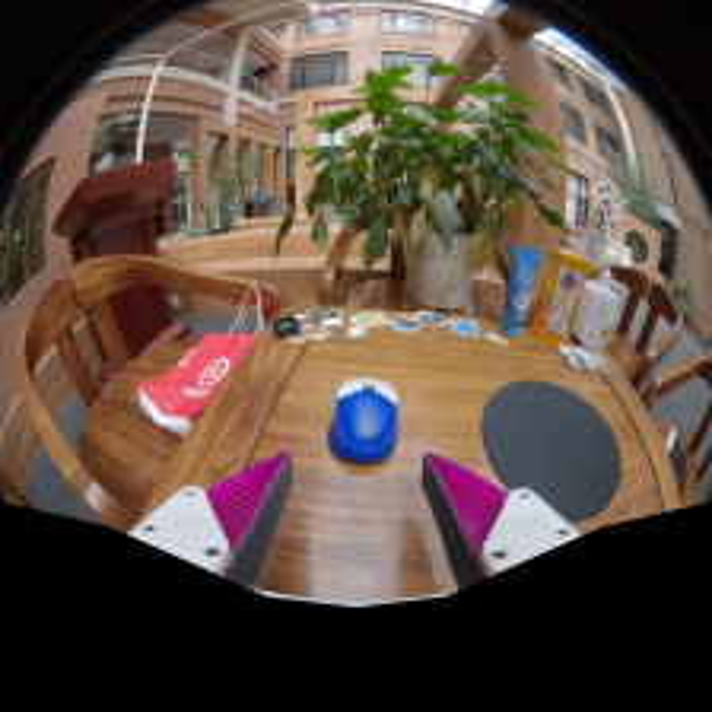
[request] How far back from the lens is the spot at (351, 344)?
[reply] Roughly 40.6 cm from the viewpoint.
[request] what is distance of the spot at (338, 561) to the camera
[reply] 15.9 cm, roughly.
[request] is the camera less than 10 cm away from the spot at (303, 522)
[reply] no
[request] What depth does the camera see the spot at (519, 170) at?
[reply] About 109.6 cm.
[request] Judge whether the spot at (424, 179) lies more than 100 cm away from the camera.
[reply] no
